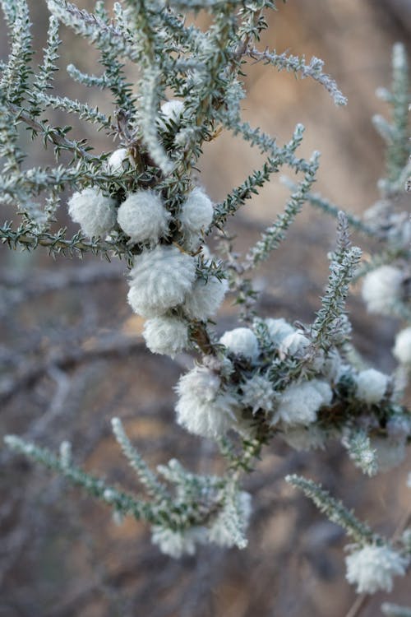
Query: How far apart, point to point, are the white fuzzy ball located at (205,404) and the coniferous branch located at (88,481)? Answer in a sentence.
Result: As the crow flies, the white fuzzy ball located at (205,404) to the coniferous branch located at (88,481) is 0.049 m.
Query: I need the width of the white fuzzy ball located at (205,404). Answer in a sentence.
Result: The real width of the white fuzzy ball located at (205,404) is roughly 0.012 m.
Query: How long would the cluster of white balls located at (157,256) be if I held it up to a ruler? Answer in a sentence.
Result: In the real world, the longest dimension of the cluster of white balls located at (157,256) is about 0.039 m.
